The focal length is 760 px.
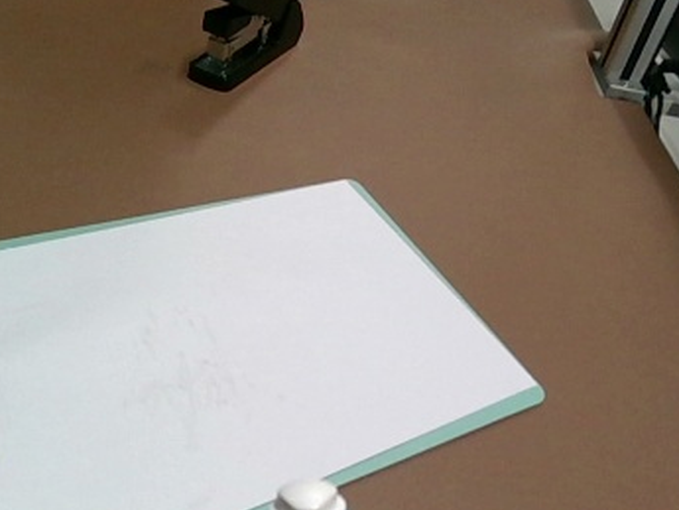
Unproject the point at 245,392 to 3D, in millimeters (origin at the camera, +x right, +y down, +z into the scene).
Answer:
(-48, 71, 389)

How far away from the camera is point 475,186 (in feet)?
1.932

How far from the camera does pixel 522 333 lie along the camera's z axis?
468 mm

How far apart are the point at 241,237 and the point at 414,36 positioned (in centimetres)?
38.7

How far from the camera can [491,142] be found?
0.646 m

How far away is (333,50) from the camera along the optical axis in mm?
724

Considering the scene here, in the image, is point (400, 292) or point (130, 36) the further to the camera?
point (130, 36)

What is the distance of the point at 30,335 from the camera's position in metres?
0.393

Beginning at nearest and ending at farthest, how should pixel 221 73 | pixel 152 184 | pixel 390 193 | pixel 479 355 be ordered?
pixel 479 355 < pixel 152 184 < pixel 390 193 < pixel 221 73

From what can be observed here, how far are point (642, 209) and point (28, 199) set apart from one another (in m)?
0.456

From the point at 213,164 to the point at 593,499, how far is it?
334mm

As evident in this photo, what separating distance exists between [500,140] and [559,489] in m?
0.349

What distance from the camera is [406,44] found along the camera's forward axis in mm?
764

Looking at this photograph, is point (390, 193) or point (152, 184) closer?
point (152, 184)

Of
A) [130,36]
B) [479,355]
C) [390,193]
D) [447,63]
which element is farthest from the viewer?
[447,63]

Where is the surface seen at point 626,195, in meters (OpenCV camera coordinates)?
(0.236, -0.048, 0.624)

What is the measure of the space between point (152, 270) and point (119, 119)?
170 mm

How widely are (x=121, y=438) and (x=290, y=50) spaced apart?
0.448 metres

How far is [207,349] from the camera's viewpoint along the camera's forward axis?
408mm

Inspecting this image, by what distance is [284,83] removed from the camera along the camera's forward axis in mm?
656

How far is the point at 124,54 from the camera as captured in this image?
642 mm

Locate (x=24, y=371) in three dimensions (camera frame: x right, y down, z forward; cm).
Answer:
(-15.4, 5.7, 37.4)
